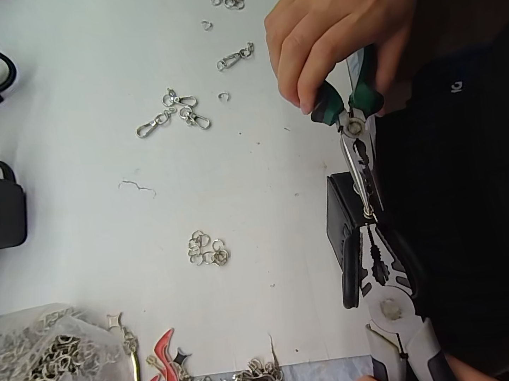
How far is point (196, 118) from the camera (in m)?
0.294
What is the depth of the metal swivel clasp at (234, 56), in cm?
31.5
